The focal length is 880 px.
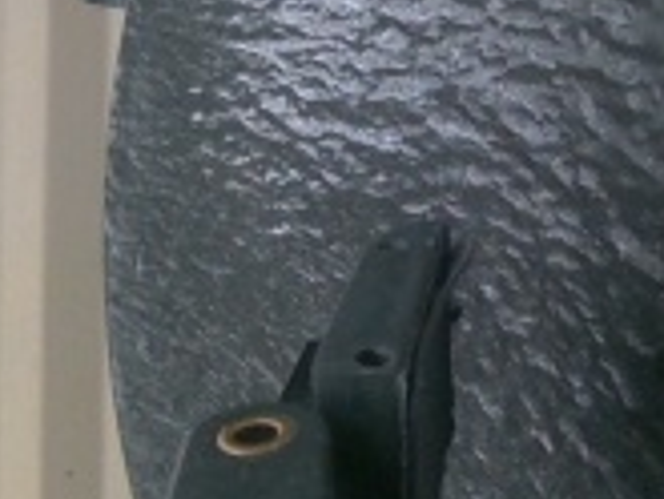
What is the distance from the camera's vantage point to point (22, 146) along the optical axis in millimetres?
1245

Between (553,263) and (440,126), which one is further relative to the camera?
(440,126)

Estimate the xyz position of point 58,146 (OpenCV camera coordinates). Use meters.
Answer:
(-0.360, -0.139, 1.269)

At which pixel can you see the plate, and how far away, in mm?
[452,62], 128 mm

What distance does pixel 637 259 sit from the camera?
0.095 metres

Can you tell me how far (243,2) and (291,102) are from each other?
0.032 meters

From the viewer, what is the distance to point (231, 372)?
203 mm

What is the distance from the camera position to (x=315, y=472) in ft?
0.220

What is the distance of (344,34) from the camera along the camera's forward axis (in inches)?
6.56

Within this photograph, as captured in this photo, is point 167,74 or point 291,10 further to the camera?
point 167,74

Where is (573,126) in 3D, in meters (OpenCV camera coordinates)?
(0.028, -0.014, 0.097)

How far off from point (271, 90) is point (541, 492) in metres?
0.109

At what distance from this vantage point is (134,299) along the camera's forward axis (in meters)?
0.246

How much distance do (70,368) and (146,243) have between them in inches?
42.18

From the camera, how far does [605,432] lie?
0.343ft

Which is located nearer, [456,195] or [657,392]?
[657,392]

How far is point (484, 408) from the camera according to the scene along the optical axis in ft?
0.386

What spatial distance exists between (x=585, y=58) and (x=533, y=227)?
2.2 cm
